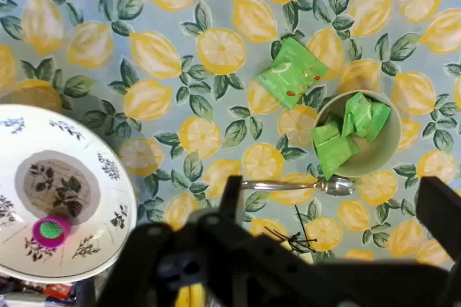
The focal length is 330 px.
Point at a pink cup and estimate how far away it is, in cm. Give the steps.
Position in the image: (39, 235)
Edge pixels: (40, 219), (63, 242)
Apparent size = √((63 − 40)² + (242 − 219)²) = 33 px
Actual size ≈ 5.8 cm
Depth = focal length × actual size ÷ apparent size = 330 × 5.8 ÷ 33 = 58.0 cm
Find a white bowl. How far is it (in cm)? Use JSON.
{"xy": [389, 149], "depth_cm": 54.1}
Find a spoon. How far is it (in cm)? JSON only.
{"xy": [303, 186], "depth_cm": 61.2}
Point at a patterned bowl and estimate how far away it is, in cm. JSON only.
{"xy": [108, 199], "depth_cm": 61.0}
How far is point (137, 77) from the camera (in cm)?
55.0
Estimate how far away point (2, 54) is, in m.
0.533
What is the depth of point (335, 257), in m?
0.673
